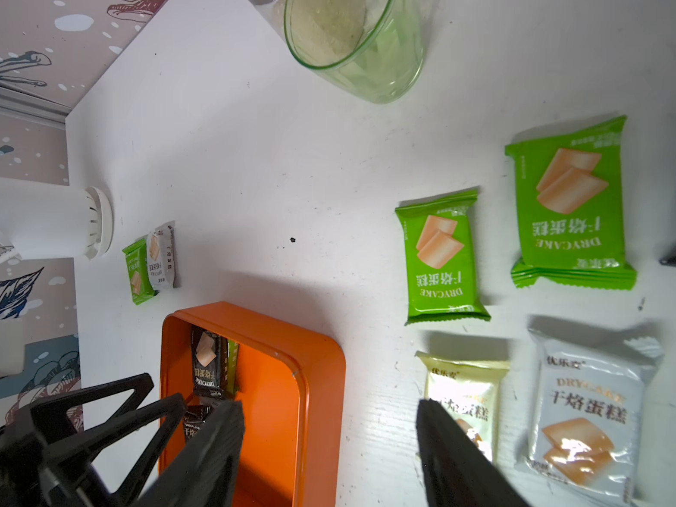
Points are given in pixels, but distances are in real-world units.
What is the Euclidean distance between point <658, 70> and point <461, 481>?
About 0.207 metres
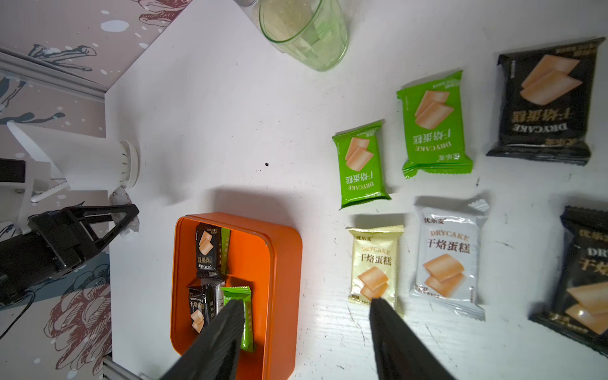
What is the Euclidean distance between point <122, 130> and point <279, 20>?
About 0.557 metres
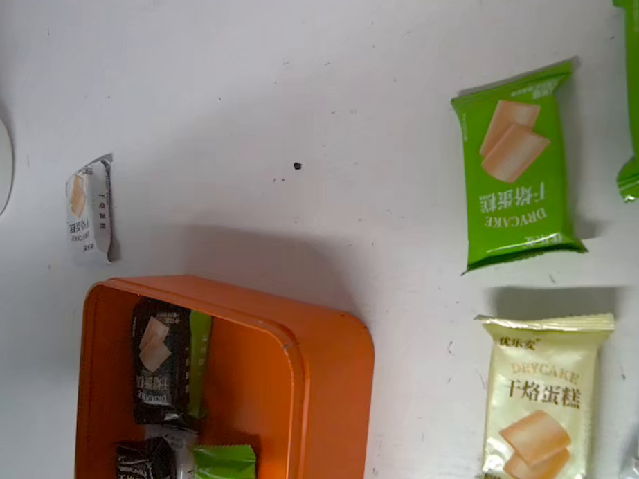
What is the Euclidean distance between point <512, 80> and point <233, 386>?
About 0.239 metres
